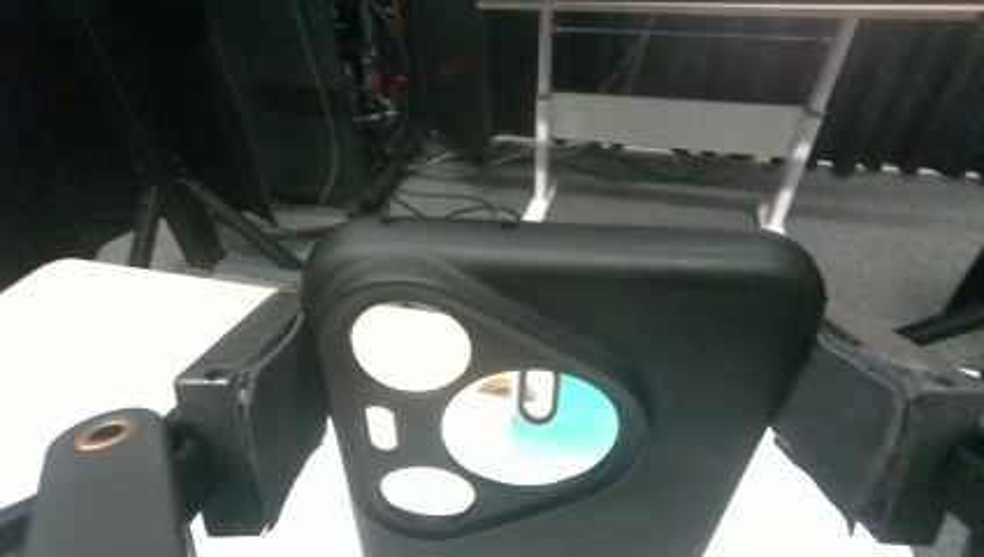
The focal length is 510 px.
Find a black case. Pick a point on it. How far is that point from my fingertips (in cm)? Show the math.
Where the fingertips would meet: pixel (531, 307), depth ≈ 11.2 cm
Black case: pixel (667, 314), depth ≈ 7.2 cm
Forward = object depth − fingertip depth = 7.2 − 11.2 = -4.0 cm
Right of the fingertips ≈ 1.6 cm
Down from the fingertips ≈ -0.1 cm
Straight-line distance = √(forward² + right² + down²) = √((-4.0)² + 1.6² + (-0.1)²) = 4.3 cm
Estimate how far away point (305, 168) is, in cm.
149.9
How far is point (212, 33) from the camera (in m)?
1.168
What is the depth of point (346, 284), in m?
0.072
